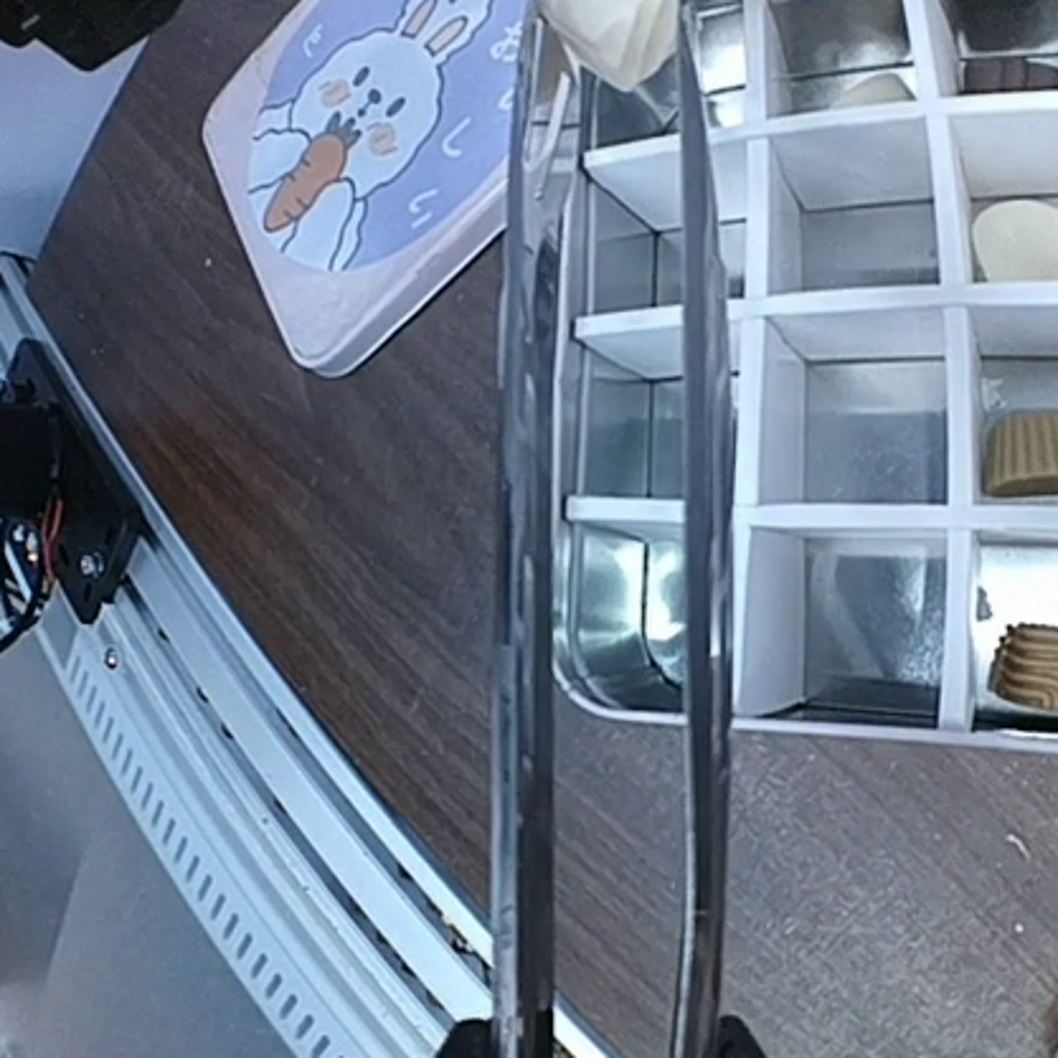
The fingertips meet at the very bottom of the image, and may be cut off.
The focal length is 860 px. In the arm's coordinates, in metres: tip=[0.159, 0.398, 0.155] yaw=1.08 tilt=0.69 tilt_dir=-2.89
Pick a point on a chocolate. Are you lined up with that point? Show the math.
Chocolate: pixel (612, 26)
Spot straight below the gripper: (600, 1053)
Offset right in the image ≈ 0.008 m
Offset up in the image ≈ 0.128 m
Image right, in the arm's axes = (cos(yaw), sin(yaw)) = (cos(1.08), sin(1.08)) = (0.471, 0.882)
Image up, in the arm's axes = (-sin(yaw), cos(yaw)) = (-0.882, 0.471)
Move = offset right * image right + offset up * image up = 0.008 * (0.471, 0.882) + 0.128 * (-0.882, 0.471) = (-0.109, 0.067) m
Target = tip + move = (0.159, 0.398) + (-0.109, 0.067) = (0.050, 0.465) m
Length of the move = sqrt((-0.109)^2 + 0.067^2) = 0.128 m
Lined up (within 0.02 m)? 0.128 >= 0.02, so no
